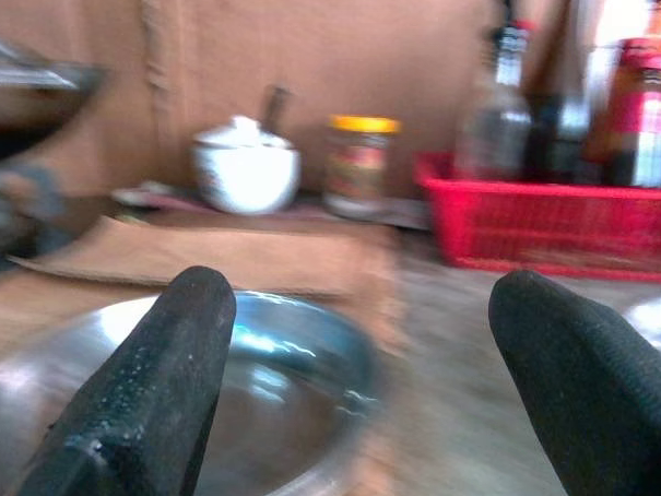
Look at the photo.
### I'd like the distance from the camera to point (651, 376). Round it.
6 cm

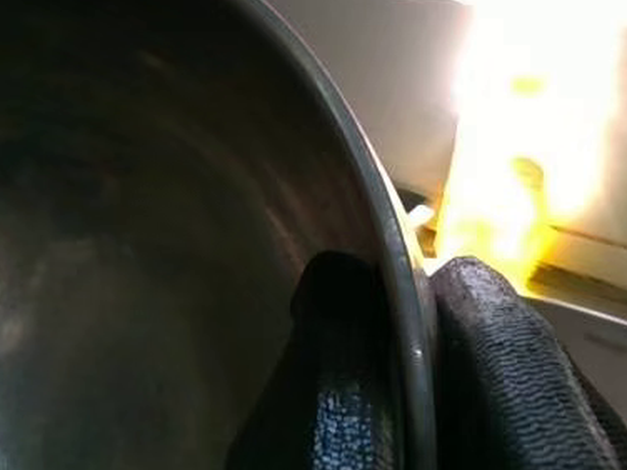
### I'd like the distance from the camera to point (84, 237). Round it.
14 cm

